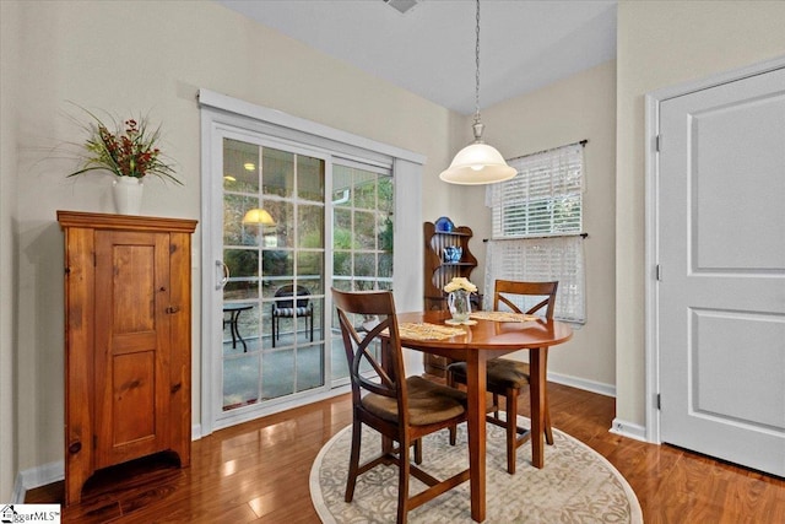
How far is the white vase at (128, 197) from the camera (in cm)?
199.8
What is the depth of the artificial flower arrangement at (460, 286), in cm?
211.4
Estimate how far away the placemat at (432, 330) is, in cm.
189.6
